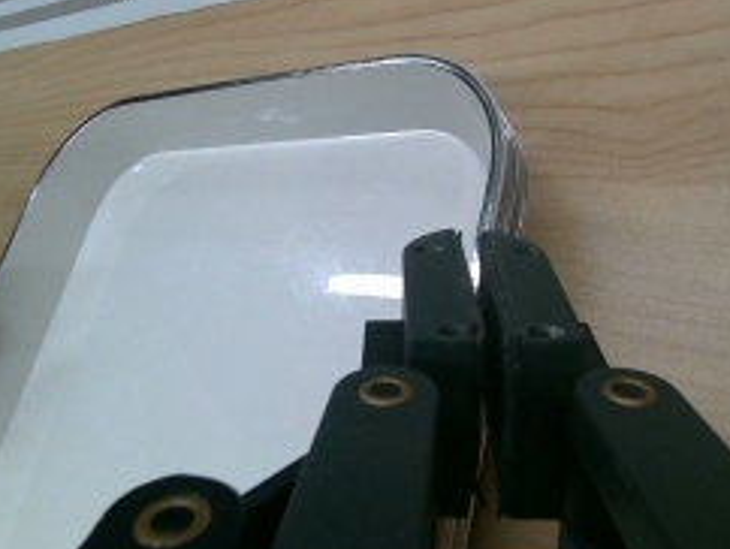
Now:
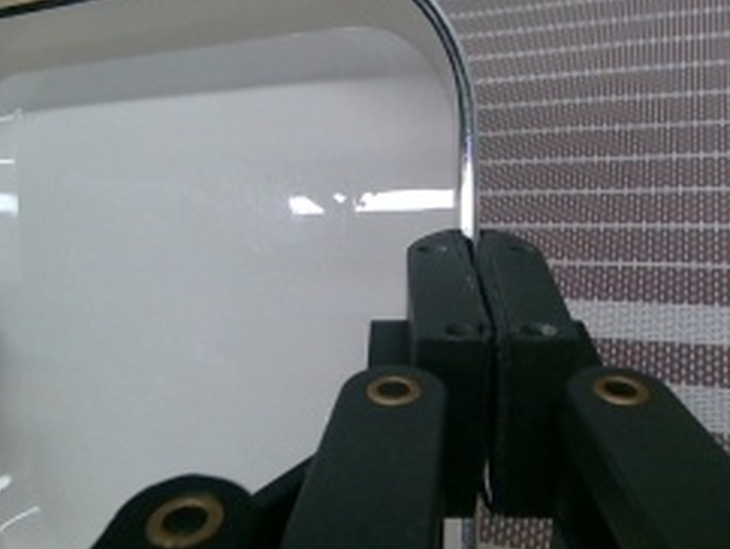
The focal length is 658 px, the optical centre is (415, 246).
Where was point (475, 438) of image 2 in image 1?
on the gripper
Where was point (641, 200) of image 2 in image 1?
out of view
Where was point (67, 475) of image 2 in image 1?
out of view
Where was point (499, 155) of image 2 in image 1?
out of view
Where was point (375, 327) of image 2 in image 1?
on the gripper
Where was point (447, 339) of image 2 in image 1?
on the gripper
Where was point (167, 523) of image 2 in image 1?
on the gripper
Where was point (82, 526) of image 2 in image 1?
out of view
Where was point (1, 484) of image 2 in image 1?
out of view
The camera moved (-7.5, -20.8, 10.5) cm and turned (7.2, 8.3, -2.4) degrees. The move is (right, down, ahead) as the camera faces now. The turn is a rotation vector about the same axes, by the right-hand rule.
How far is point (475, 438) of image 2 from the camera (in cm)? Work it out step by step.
Same point in image 1: it moves with the camera, so can't triangulate
Depth by eye ≈ 7.9 cm
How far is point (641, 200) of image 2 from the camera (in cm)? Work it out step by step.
Same point in image 1: out of view, so can't triangulate
Depth by eye ≈ 19.9 cm
